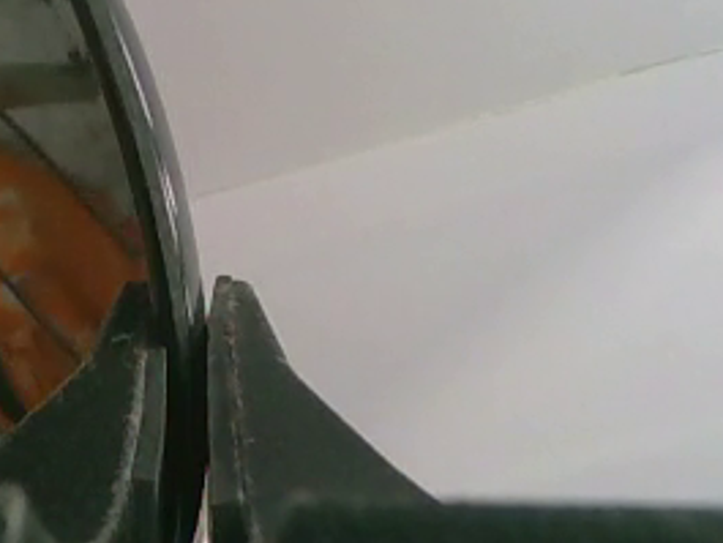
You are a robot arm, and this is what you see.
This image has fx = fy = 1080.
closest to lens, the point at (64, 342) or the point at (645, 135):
point at (64, 342)
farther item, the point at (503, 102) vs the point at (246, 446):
point at (503, 102)
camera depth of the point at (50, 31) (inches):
6.1
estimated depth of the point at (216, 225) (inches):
28.0
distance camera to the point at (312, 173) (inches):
28.6
